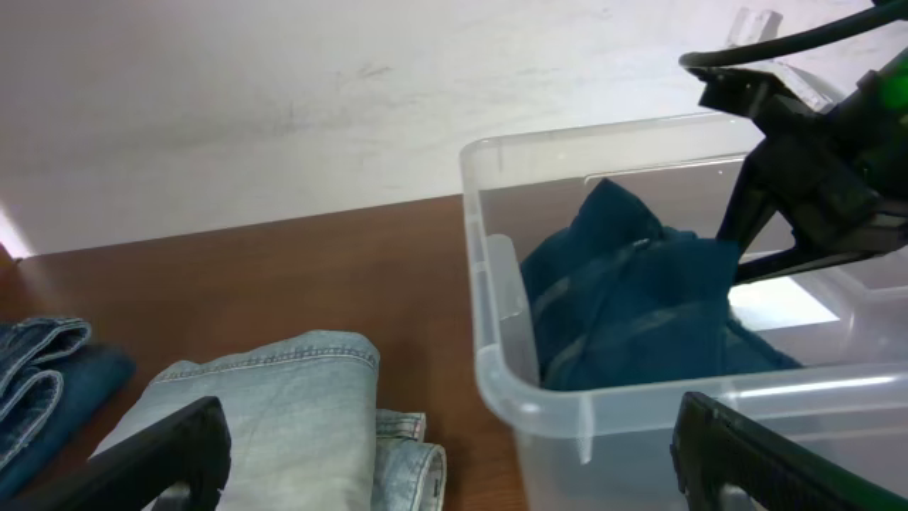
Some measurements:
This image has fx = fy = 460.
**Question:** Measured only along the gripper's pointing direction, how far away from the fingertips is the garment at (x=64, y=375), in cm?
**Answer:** Approximately 17.6 centimetres.

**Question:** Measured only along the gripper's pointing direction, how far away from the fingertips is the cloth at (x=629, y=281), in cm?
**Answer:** Approximately 16.8 centimetres.

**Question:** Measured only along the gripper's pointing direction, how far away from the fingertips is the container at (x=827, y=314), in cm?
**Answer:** Approximately 21.8 centimetres.

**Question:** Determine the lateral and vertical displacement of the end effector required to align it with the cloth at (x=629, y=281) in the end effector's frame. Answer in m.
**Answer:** To center the cloth at (x=629, y=281) on the tool axis, the gripper moves 0.103 metres to the right and 0.061 metres down.

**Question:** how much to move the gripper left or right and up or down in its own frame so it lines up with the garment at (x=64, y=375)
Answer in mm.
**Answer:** The in-plane displacement from the gripper axis to the garment at (x=64, y=375) amounts to 271 millimetres to the left and 141 millimetres down.

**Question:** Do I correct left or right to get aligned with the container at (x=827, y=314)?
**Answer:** Right, as far as I can tell.

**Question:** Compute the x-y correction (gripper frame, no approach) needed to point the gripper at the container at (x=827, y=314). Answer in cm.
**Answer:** Go 27.9 centimetres to the right and 11.6 centimetres down.

